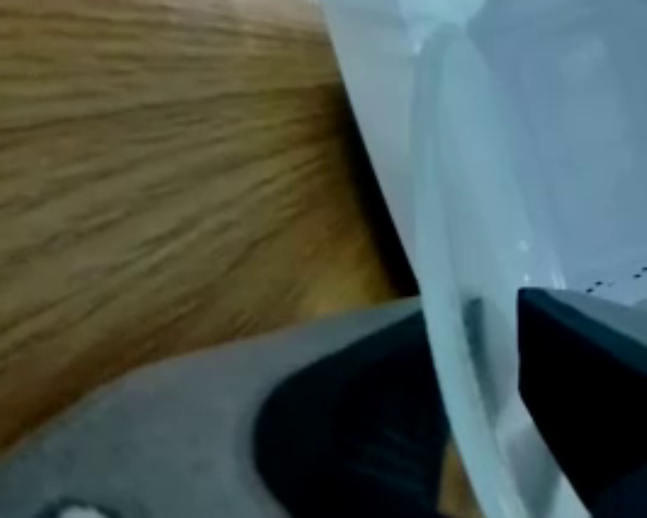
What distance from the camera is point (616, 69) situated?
22.8cm

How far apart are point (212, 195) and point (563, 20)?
334 millimetres

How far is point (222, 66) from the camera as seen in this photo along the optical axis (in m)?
0.101

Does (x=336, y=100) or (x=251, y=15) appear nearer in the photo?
(x=251, y=15)

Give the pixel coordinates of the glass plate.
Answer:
(492, 302)

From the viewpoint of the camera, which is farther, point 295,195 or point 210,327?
point 295,195

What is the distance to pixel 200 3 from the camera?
0.308ft

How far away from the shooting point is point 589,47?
0.233 m

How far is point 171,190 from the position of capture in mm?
88

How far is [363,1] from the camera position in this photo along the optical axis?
0.324 ft

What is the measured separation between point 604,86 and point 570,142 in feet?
0.221

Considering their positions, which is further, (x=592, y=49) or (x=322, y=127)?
(x=592, y=49)

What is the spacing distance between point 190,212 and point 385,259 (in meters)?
0.087

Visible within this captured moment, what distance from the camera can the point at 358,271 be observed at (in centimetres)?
14.3

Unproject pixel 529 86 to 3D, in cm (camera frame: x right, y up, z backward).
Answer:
(18.9, 15.9, -28.4)

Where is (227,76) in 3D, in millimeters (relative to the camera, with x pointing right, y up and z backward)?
(-31, 49, -103)

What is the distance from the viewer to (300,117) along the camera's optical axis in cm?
12.8
